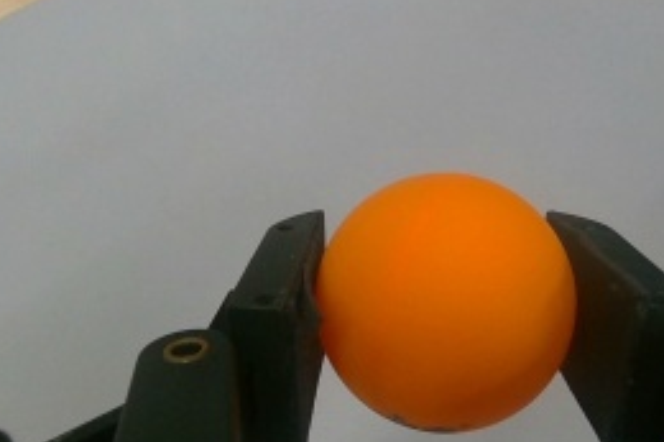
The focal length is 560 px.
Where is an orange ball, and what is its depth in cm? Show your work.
Location: (448, 295)
Edge pixels: (320, 302), (573, 302)
Size in the image = 573 - 320 = 253 px
Physical size ≈ 4.0 cm
Distance = focal length * physical size / size in the image = 560 * 4.0 / 253 = 8.9 cm
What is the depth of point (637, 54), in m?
0.323
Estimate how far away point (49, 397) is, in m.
0.201
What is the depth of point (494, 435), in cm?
21.6
